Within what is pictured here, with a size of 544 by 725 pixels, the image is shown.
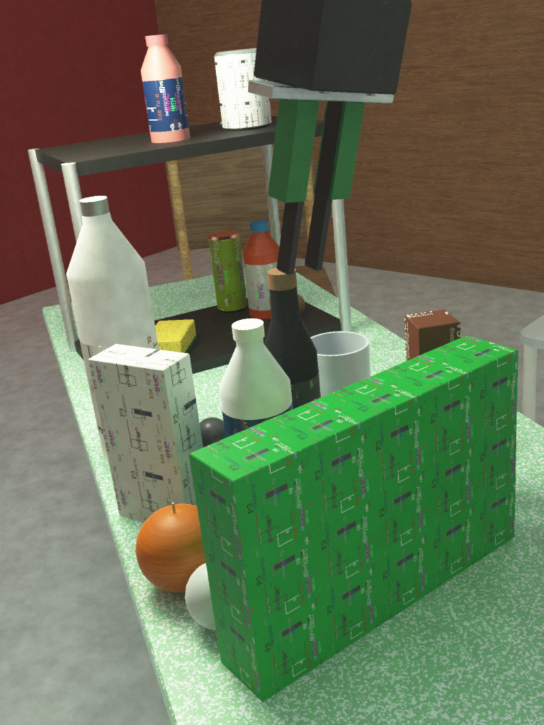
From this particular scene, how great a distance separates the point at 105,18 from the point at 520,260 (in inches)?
96.06

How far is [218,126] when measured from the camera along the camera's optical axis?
1278mm

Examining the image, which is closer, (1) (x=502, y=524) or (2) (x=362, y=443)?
(2) (x=362, y=443)

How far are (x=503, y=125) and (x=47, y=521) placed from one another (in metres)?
2.35

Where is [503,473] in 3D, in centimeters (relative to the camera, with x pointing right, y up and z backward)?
(20.6, -9.9, -71.9)

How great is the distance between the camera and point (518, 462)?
0.88m

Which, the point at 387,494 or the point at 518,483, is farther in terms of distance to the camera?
the point at 518,483

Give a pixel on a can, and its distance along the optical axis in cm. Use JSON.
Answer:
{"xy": [228, 271], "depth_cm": 136.6}

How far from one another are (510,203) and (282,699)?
3059 millimetres

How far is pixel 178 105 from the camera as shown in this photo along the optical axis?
3.714ft

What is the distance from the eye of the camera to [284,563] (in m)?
0.58

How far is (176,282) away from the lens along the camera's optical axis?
5.475 ft

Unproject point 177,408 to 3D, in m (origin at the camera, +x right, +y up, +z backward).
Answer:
(-0.091, -0.044, -0.772)

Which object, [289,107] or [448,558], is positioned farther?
[448,558]

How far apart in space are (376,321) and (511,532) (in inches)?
100.16

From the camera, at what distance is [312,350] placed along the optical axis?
85.7 cm

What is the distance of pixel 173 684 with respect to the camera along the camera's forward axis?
62.9 cm

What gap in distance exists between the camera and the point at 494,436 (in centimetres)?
69.6
